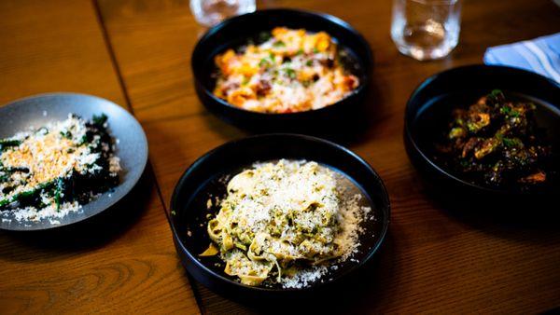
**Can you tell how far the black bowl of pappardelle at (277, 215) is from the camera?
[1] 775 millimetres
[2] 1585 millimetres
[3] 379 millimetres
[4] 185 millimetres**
[1] 775 millimetres

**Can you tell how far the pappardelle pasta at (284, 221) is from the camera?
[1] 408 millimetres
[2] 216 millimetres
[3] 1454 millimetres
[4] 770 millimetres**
[4] 770 millimetres

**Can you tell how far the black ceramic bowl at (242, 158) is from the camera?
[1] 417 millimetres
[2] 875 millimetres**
[2] 875 millimetres

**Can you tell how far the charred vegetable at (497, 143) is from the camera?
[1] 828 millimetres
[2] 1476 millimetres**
[1] 828 millimetres

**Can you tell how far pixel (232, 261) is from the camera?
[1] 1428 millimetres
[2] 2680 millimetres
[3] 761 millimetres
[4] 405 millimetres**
[3] 761 millimetres

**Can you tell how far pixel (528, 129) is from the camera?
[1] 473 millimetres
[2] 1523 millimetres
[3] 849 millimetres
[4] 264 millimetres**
[3] 849 millimetres

